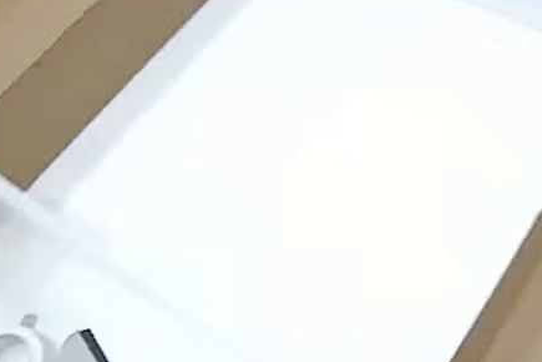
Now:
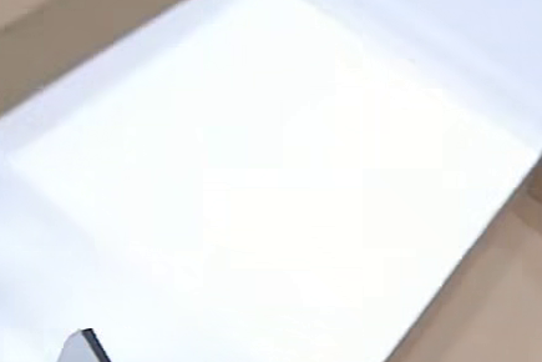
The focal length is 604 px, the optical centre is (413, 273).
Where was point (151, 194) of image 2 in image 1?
[208, 203]
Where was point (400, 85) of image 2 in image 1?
[456, 27]
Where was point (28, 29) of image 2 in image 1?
[59, 60]
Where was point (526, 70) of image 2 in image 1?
out of view
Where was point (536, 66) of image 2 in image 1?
out of view
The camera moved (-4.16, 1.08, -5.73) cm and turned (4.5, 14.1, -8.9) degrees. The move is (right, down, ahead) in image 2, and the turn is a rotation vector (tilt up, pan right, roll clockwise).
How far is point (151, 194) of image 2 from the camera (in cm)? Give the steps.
Same point in image 1: (208, 203)
Lens distortion: small
With the camera's turn undone = (208, 203) rotated by (-4.5, -14.1, 8.9) degrees = (38, 198)
Parallax in x = 38 − 151 = -113 px
Pixels from centre = 38 − 413 = -375 px
Depth = (focal length × move right − pixels from centre × move ahead) / parallax = (604 × (-4.16) − (-375) × (-5.73)) / (-113) = (-2512.64 − 2148.75) / (-113) = -4661.39 / (-113) = 41.3 cm
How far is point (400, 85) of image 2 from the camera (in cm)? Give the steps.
Same point in image 1: (456, 27)
Lens distortion: too large to triangulate
Estimated depth ≈ 50.8 cm
